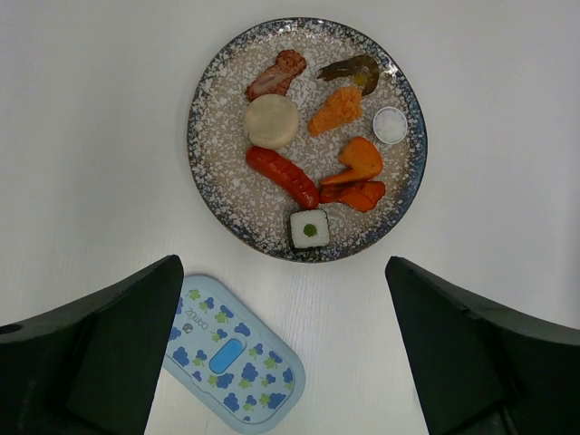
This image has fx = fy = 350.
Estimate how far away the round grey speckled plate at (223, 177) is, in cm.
39.7
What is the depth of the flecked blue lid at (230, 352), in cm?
36.1
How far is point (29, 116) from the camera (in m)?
0.360
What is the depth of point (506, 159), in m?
0.453
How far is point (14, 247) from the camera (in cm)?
35.3
